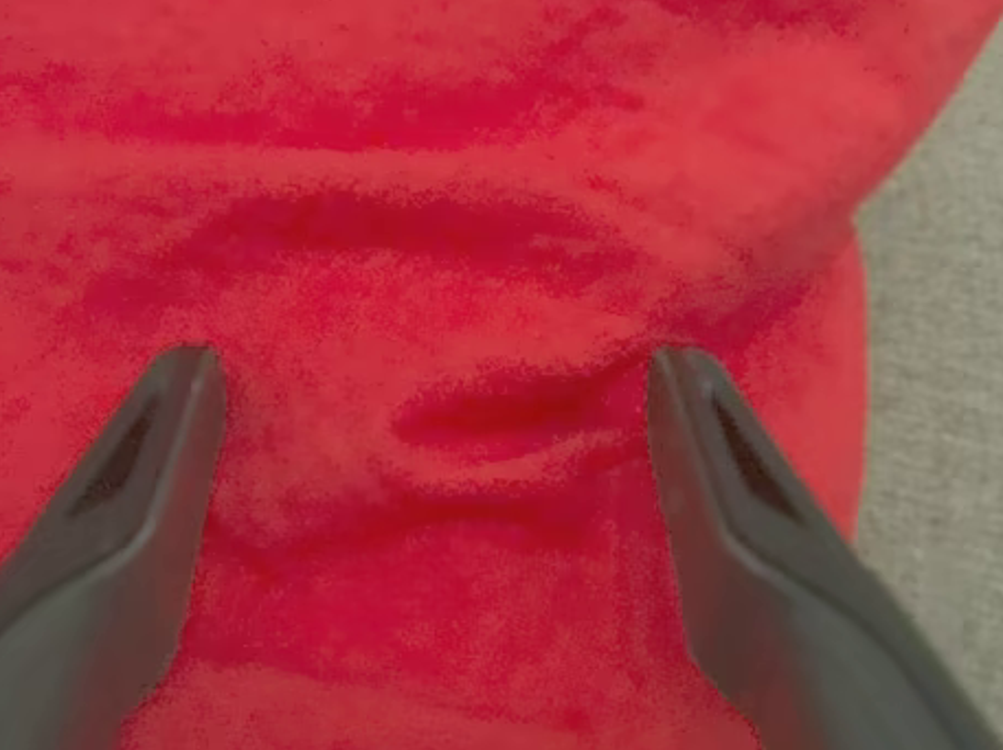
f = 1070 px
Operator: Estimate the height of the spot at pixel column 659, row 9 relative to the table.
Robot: Its height is 5.3 cm.
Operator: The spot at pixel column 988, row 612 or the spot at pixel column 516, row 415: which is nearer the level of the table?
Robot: The spot at pixel column 988, row 612 is lower.
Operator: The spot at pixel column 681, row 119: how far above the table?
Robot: Its height is 4.4 cm.
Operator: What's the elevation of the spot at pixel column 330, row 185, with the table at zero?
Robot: Its height is 4.2 cm.
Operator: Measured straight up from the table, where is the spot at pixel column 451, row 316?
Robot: It's 3.3 cm up.
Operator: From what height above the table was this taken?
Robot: The camera is at 12.1 cm.
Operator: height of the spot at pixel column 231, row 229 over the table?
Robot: Its height is 3.7 cm.
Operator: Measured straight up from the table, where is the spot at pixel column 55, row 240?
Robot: Its height is 3.5 cm.
